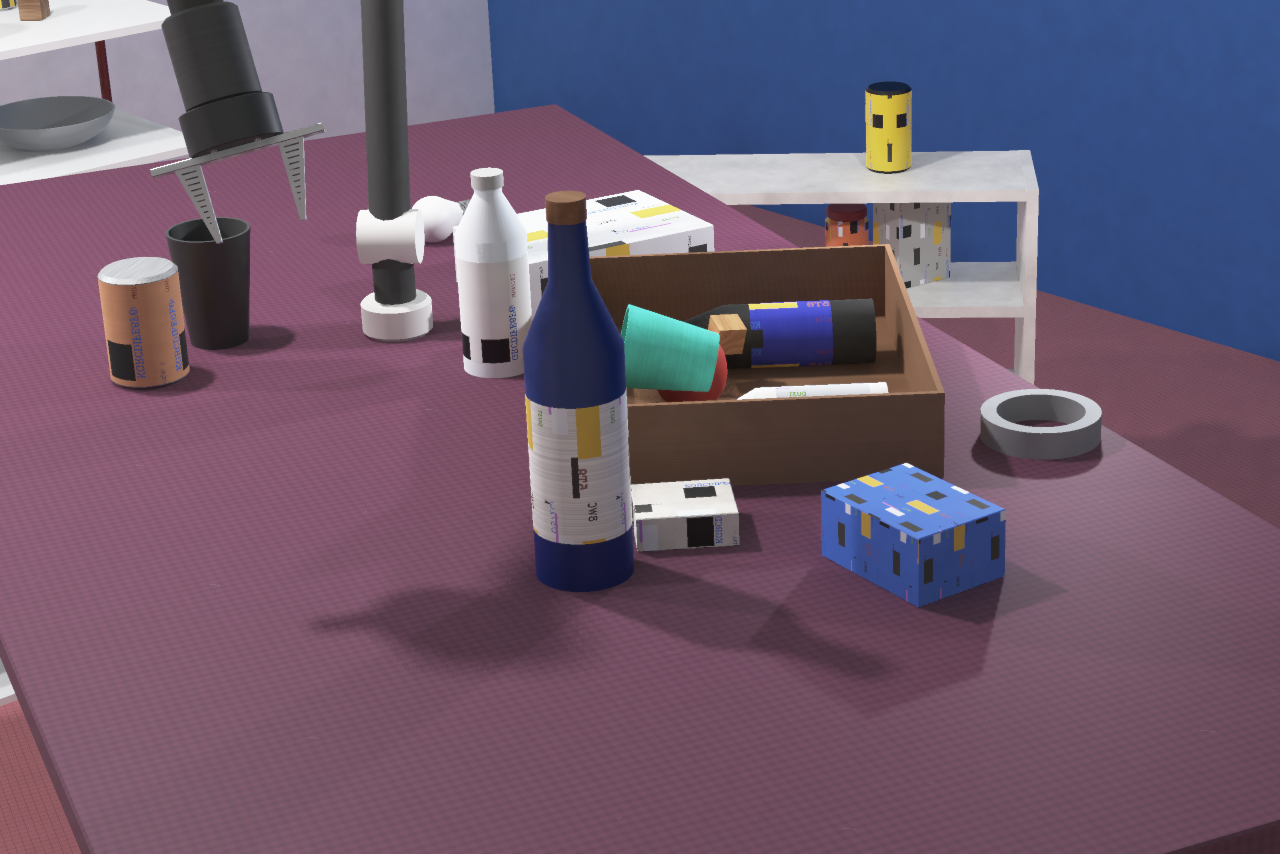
Distance, the cup seen at [213, 280] to the box seen at [684, 515]?
A: 112 cm B: 188 cm C: 40 cm D: 66 cm
D
Would pixel [997, 422] be more than 400 cm from the camera in this shot?
A: Yes B: No
B
How far does the bottle seen at [577, 418] lie from the point of view of this shot?
A: 85 cm B: 773 cm C: 177 cm D: 370 cm
C
What's the distance between the bulb seen at [440, 216] and the bottle seen at [577, 418]?
A: 90 cm B: 184 cm
A
